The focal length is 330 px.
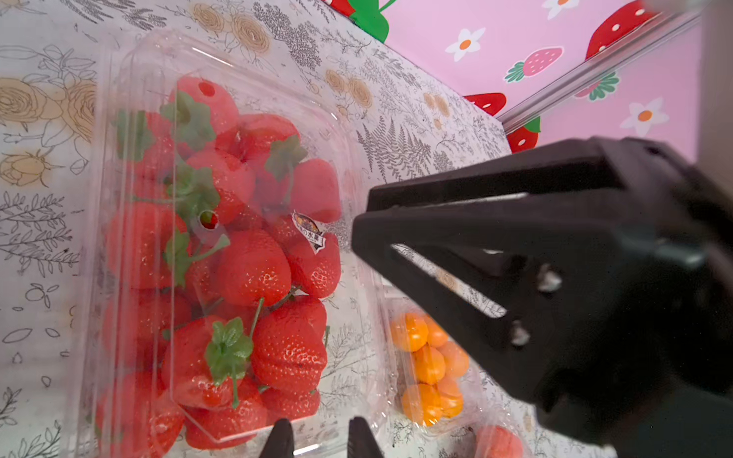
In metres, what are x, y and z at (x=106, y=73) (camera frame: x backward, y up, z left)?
(-0.200, 0.095, 0.170)

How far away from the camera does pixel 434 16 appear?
20.86 inches

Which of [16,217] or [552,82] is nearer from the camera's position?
[16,217]

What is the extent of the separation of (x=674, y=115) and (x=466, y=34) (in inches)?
15.14

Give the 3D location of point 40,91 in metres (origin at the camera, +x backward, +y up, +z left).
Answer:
(-0.170, 0.074, 0.186)

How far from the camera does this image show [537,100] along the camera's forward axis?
77.8cm

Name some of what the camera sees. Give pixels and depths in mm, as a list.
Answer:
- strawberry box (222, 267): 151 mm

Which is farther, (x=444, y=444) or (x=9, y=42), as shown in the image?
(x=444, y=444)

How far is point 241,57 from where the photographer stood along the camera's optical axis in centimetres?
28.8

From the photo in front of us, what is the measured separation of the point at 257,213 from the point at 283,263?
0.092 ft

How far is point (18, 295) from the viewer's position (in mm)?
137

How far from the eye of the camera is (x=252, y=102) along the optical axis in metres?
0.28

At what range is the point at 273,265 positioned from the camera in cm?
16.3

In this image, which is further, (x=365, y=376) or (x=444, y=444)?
(x=444, y=444)

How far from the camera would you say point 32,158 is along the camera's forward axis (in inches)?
6.22

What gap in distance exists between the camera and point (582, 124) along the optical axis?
741mm

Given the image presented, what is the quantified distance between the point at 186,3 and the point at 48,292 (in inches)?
9.35

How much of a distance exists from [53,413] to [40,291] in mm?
54
